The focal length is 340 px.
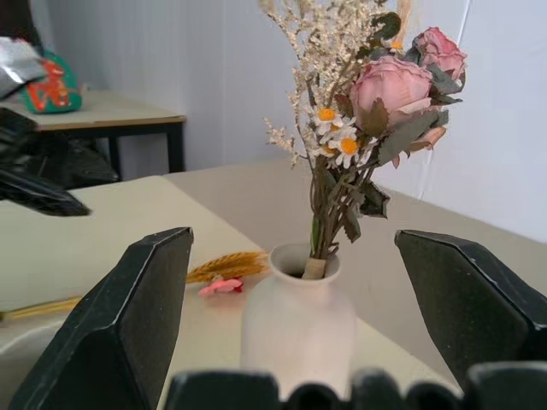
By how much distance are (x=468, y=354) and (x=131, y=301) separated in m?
0.071

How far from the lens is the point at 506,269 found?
0.069 metres

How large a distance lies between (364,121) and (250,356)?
0.159 m

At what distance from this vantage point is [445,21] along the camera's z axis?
1.851 ft

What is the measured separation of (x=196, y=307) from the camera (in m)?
0.365

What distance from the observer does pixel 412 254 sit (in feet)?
0.321

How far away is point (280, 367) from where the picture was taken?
0.204 metres

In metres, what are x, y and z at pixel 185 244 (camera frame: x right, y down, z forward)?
(-0.024, 0.012, 0.098)

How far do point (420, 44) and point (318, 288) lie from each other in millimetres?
148

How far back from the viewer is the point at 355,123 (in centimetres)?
17.2

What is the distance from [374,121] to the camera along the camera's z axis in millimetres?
165

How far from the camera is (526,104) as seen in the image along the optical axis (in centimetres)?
50.8

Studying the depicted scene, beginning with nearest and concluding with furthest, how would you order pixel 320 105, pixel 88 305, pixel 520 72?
1. pixel 88 305
2. pixel 320 105
3. pixel 520 72

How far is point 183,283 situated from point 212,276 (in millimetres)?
287

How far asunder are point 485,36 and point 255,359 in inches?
23.54

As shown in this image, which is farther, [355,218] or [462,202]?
[462,202]

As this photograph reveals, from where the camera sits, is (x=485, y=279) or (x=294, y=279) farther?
(x=294, y=279)

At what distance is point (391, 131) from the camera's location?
16.9cm

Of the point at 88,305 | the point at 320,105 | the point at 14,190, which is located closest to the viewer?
the point at 88,305

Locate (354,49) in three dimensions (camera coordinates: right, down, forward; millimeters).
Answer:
(41, -75, 162)

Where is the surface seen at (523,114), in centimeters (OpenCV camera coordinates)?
(39.1, -13.9, 51.4)

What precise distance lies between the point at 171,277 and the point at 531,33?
63.3 centimetres

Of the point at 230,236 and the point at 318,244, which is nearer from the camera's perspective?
the point at 318,244
